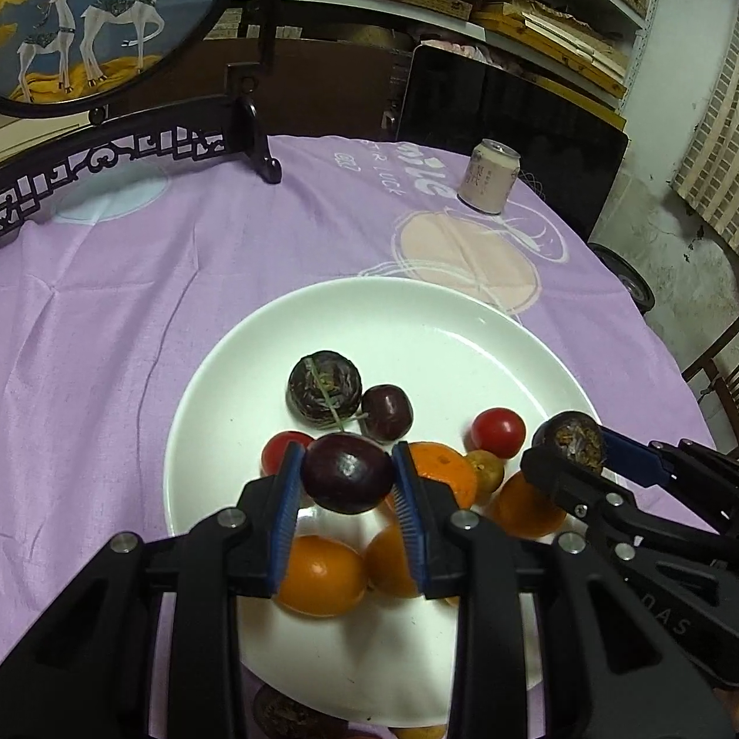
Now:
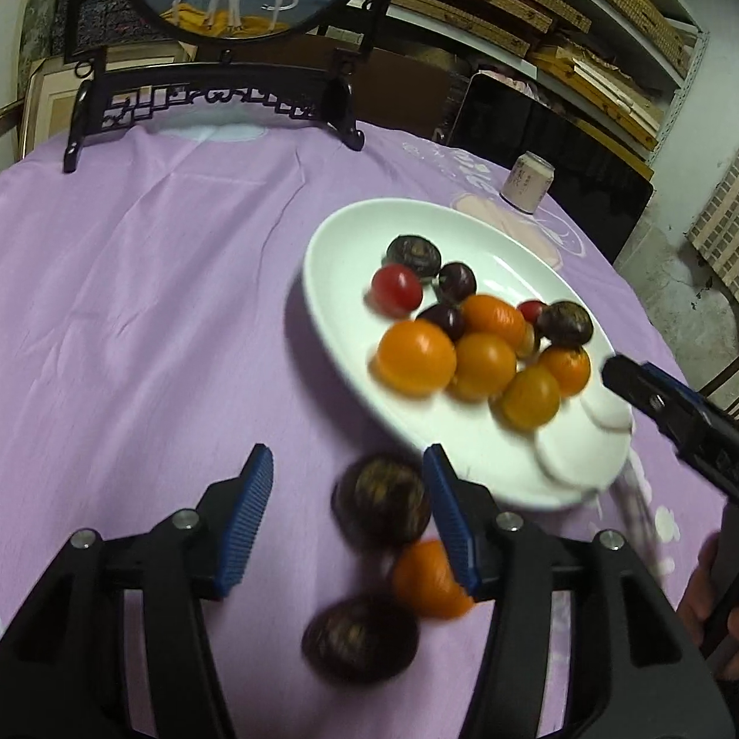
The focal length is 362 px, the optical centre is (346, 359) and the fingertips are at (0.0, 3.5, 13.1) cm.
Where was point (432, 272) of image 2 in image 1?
[349, 407]
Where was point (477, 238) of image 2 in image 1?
[423, 308]
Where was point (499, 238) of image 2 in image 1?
[452, 300]
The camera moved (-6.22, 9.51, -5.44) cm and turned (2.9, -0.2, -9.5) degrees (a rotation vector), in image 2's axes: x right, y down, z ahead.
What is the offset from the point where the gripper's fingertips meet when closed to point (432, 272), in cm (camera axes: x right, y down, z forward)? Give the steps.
In image 1: (349, 407)
Lens distortion: small
Corrected for the turn = (349, 407) rotated by (-2.9, 0.2, 9.5) degrees = (341, 426)
Shift in y = 426 - 272 = 154 px
Pixels from centre = 426 - 359 = 67 px
Depth = (focal length * move down - pixels from centre * move ahead) / shift = (362 * 9.51 - 67 * (-5.44)) / 154 = (3442.62 - (-364.48)) / 154 = 3807.1 / 154 = 24.7 cm
Right of the camera ≈ 6.2 cm
Down from the camera ≈ -6.2 cm
From the fingertips = (right, down, depth) - fingertips = (6.2, -6.2, 24.7) - (0.0, 3.5, 13.1) = (6.2, -9.7, 11.6) cm
Between the fingers? no
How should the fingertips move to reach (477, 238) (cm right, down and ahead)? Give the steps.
In image 1: (423, 308)
Lens distortion: too large to triangulate
Depth by eye ≈ 29.8 cm
Right of the camera ≈ 11.9 cm
Down from the camera ≈ -10.9 cm
From the fingertips = (right, down, depth) - fingertips = (11.9, -10.9, 29.8) - (0.0, 3.5, 13.1) = (11.9, -14.4, 16.7) cm
Between the fingers? no
